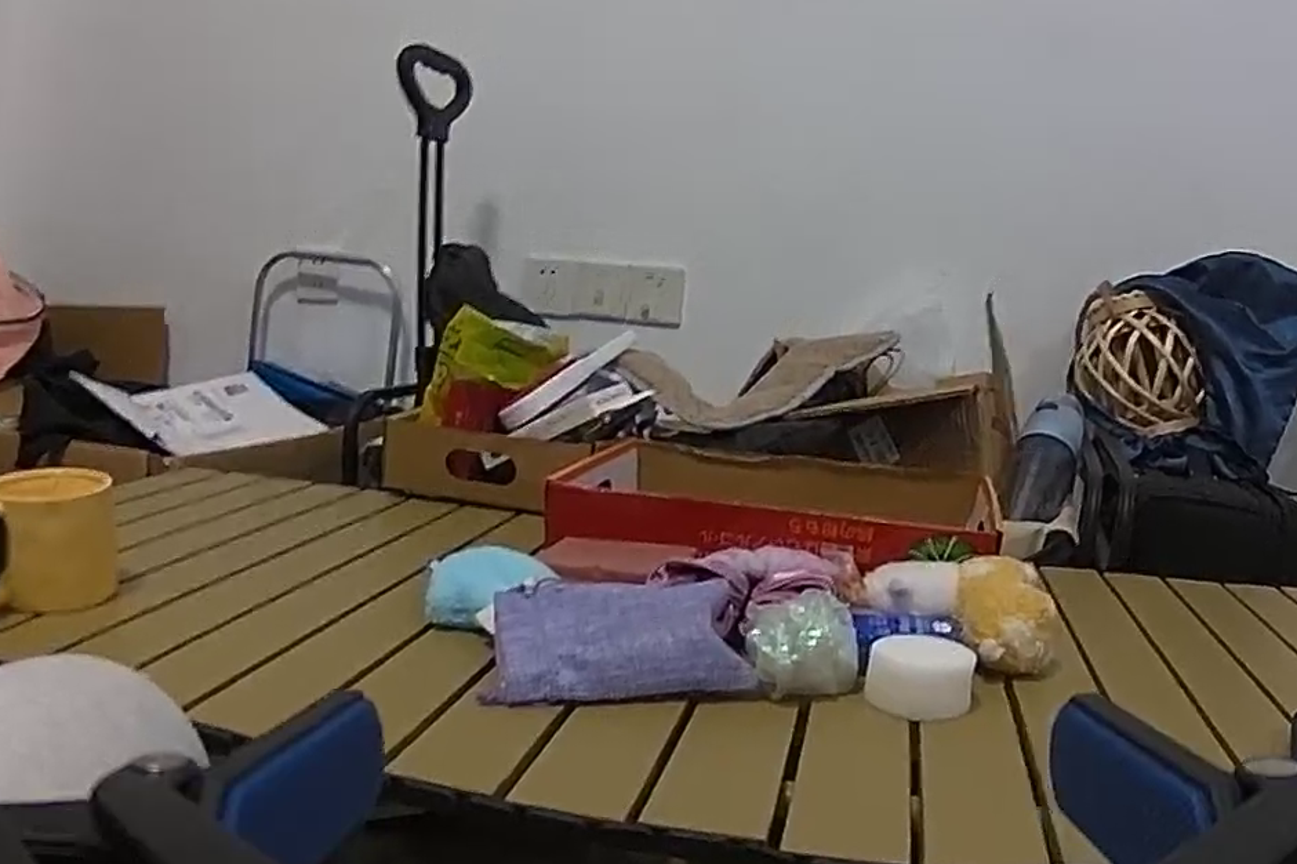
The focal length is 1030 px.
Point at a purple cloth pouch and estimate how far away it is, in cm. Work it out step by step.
Location: (566, 643)
Endpoints: (495, 643), (720, 637)
Apparent size = √((720 - 495)² + (643 - 637)²) = 225 px
Physical size ≈ 12.1 cm
Depth = focal length · physical size / apparent size = 1030 · 12.1 / 225 = 55.4 cm
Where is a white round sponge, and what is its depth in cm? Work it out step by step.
Location: (919, 674)
Endpoints: (866, 671), (970, 683)
Apparent size = √((970 - 866)² + (683 - 671)²) = 105 px
Physical size ≈ 5.7 cm
Depth = focal length · physical size / apparent size = 1030 · 5.7 / 105 = 55.9 cm
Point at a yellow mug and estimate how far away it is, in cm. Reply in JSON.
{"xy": [61, 525], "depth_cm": 55.4}
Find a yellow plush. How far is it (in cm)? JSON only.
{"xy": [1010, 619], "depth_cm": 59.7}
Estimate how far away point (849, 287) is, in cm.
147.4
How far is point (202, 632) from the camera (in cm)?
56.6
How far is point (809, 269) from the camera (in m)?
1.482
